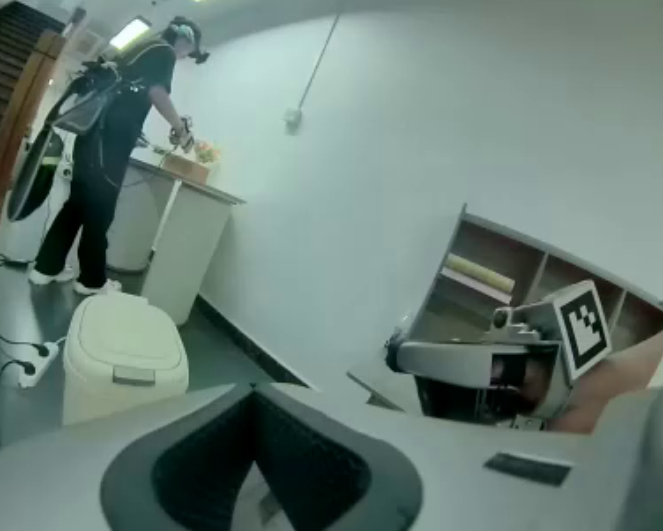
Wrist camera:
What's the depth of pixel 402,92 in this frame? Answer: Estimated at 4.1 feet.
I want to know how far pixel 253,140 is from the camera. Answer: The camera is 5.2 feet from pixel 253,140.
Does pixel 494,360 or pixel 307,14 sit farther from the camera? Answer: Pixel 307,14 is the more distant one.
